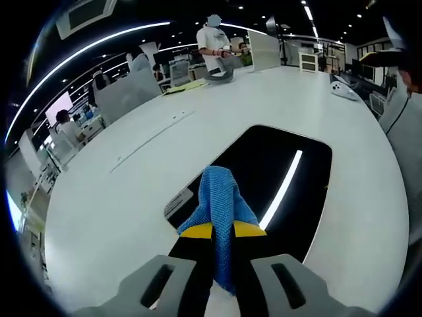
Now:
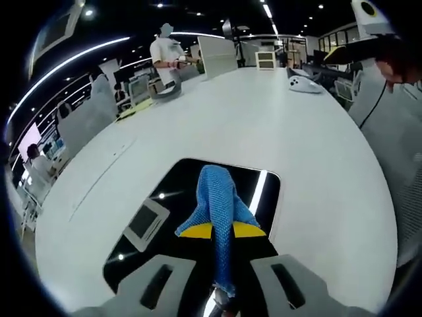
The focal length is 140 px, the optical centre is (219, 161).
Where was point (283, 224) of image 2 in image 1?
[334, 178]
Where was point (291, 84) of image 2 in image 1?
[333, 88]
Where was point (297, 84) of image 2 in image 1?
[338, 89]
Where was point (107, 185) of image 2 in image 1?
[168, 141]
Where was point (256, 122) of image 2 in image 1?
[308, 112]
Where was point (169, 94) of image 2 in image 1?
[222, 77]
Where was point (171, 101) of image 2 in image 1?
[222, 84]
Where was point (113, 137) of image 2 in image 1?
[165, 107]
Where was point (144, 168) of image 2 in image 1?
[214, 129]
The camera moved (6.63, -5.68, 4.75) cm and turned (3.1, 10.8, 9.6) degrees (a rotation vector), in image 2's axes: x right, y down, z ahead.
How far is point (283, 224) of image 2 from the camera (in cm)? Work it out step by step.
In image 1: (334, 178)
Lens distortion: too large to triangulate
Depth by eye: about 12.1 cm
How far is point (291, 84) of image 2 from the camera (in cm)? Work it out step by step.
In image 1: (333, 88)
Lens distortion: too large to triangulate
Depth by eye: about 43.3 cm
